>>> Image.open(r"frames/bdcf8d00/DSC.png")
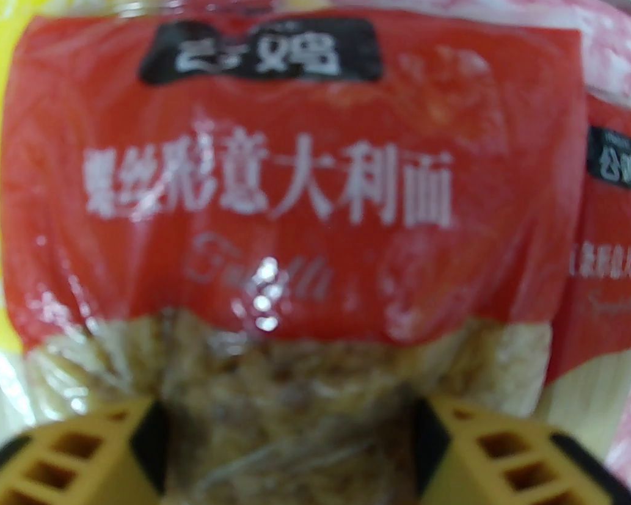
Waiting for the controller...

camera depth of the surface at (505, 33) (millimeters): 86
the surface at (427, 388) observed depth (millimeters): 81
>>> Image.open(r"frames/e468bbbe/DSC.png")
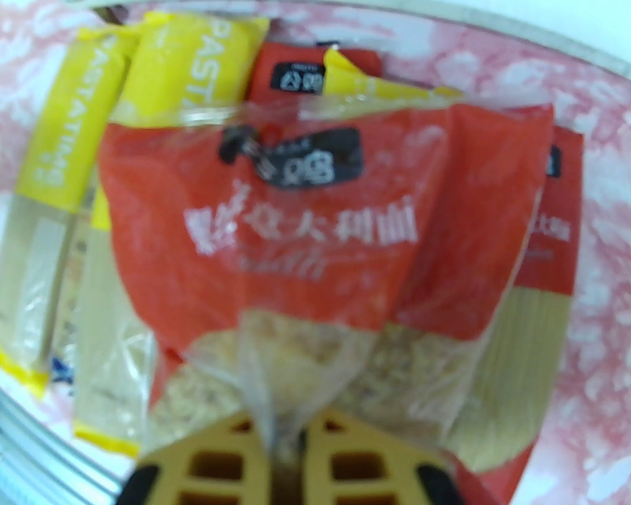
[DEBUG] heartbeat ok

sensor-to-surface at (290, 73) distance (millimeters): 226
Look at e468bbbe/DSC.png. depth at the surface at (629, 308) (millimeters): 210
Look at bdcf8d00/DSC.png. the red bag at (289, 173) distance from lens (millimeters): 74
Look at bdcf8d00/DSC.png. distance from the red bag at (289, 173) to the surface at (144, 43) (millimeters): 45
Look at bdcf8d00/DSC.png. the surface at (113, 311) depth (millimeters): 73
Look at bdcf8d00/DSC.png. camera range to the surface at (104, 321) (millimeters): 73
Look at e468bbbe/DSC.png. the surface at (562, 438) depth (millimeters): 210
